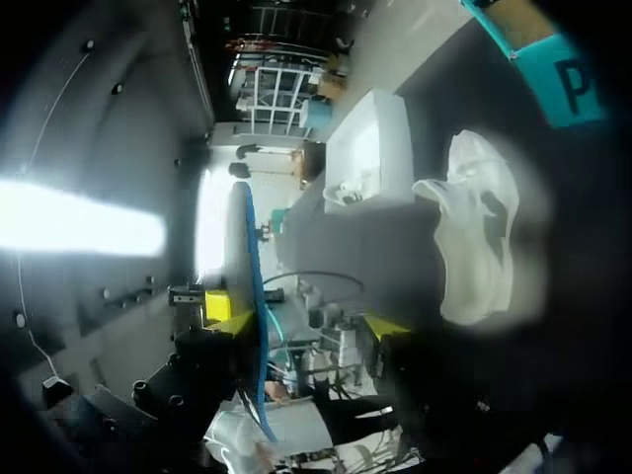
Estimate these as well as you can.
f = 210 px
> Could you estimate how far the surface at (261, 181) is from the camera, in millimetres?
4538 mm
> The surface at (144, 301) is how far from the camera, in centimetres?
269.3 cm
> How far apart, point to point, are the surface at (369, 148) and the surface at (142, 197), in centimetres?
365.6 cm
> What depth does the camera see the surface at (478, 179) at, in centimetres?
20.1 cm
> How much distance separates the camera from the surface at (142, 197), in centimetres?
264.6 cm
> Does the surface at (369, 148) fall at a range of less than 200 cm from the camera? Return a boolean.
true
